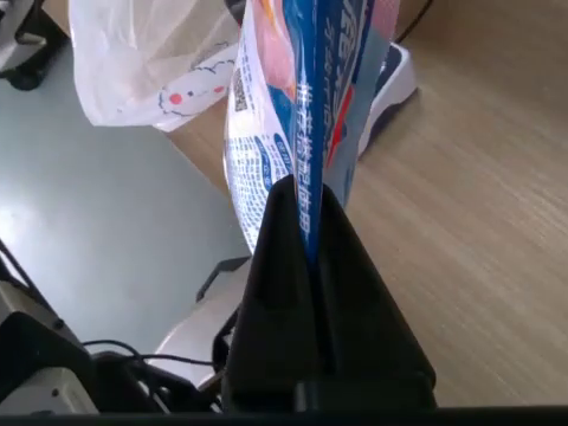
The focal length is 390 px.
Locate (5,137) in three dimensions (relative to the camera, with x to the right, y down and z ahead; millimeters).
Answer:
(-1449, -391, 1924)

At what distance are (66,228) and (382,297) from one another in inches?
73.23

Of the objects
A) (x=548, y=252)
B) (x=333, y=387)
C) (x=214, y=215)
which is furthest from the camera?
(x=214, y=215)

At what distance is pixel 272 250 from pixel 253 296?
14 millimetres

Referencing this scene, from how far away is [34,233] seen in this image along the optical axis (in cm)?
172.1

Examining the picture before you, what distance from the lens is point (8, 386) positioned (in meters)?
0.389

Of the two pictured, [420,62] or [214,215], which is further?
[214,215]

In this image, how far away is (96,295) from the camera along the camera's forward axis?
5.042 ft

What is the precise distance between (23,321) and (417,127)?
0.468m

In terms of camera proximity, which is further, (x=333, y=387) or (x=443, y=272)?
(x=443, y=272)

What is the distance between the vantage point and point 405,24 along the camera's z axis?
43.3 centimetres

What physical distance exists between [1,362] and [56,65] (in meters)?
1.945

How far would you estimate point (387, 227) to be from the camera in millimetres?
404

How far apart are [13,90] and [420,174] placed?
91.01 inches

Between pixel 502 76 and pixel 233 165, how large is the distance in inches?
14.06

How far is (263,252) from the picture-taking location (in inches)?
3.59

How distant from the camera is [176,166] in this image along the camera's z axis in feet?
4.994

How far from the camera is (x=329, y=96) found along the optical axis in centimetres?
9.1

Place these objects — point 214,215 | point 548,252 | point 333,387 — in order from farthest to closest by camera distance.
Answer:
point 214,215 → point 548,252 → point 333,387

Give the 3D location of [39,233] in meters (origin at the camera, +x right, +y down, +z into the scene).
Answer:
(-1.120, 0.095, 1.709)

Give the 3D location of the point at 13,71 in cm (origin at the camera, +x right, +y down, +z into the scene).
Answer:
(-128.7, -67.4, 176.1)

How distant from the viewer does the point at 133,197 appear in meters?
1.567
